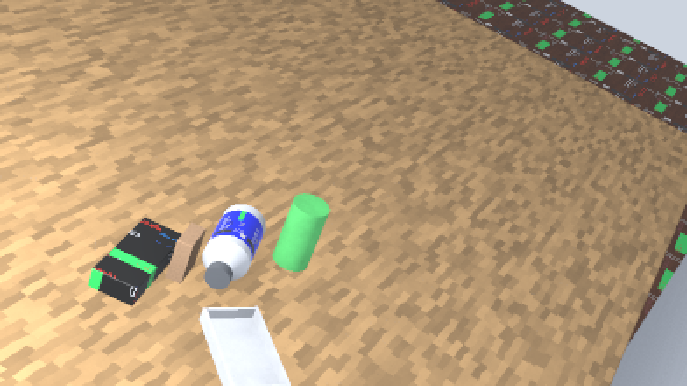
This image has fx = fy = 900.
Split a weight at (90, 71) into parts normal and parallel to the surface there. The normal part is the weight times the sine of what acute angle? approx. 90 deg
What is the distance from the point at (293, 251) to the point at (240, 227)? approx. 8.0cm
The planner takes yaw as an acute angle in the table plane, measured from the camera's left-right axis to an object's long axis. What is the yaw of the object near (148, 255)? approx. 74 deg
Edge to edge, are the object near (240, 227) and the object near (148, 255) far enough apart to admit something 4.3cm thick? nope
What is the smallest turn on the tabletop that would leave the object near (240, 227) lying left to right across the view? approx. 81 deg
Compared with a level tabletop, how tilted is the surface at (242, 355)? approx. 0 deg
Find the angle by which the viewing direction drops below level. approx. 30 deg
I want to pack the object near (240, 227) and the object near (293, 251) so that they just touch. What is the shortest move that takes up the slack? approx. 1.9cm
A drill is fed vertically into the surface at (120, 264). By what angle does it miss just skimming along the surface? approx. 90 deg
